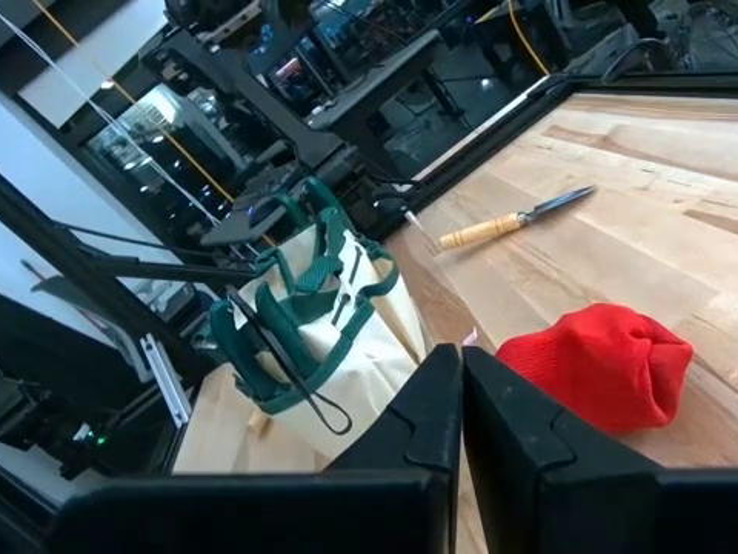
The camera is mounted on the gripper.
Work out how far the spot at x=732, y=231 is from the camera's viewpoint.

Estimated at 0.316 m.

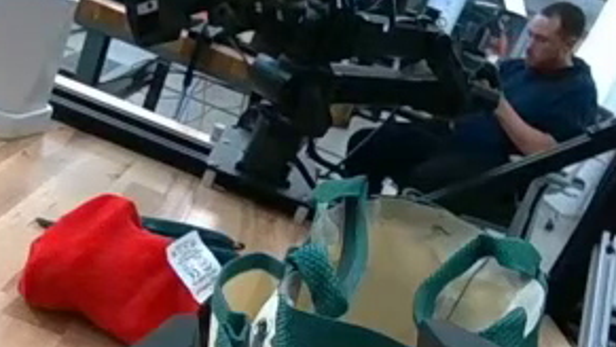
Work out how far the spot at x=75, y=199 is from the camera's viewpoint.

Estimated at 0.570 m.

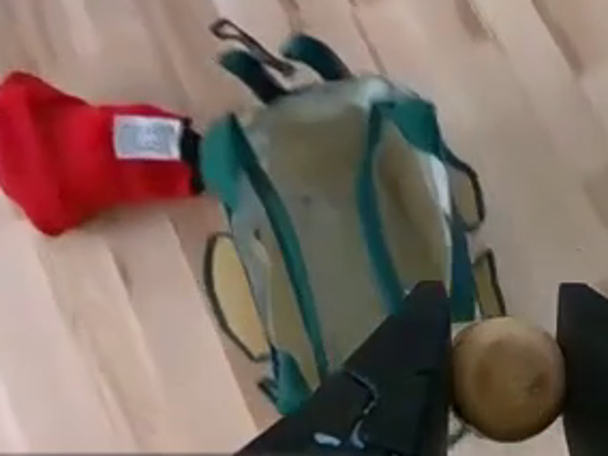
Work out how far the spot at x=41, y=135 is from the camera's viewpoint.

Estimated at 0.464 m.

